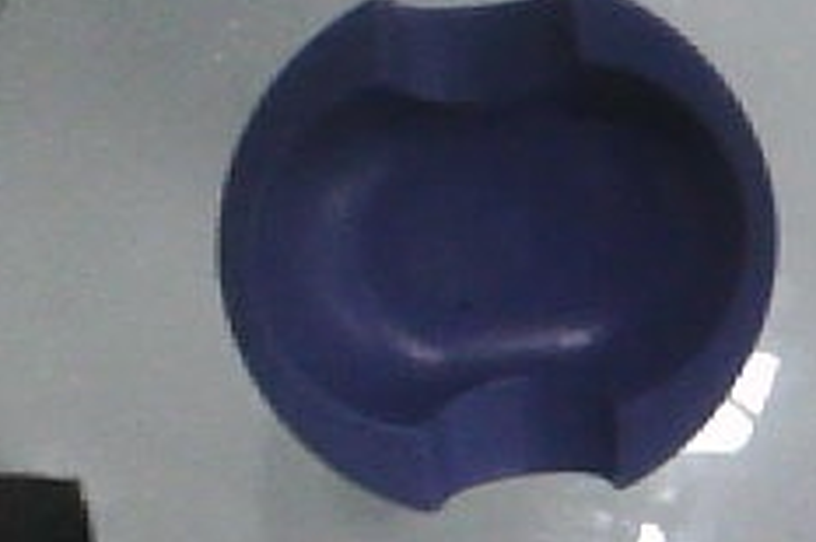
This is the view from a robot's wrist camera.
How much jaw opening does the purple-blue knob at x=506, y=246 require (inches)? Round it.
2
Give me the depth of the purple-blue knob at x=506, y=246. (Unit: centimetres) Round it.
19
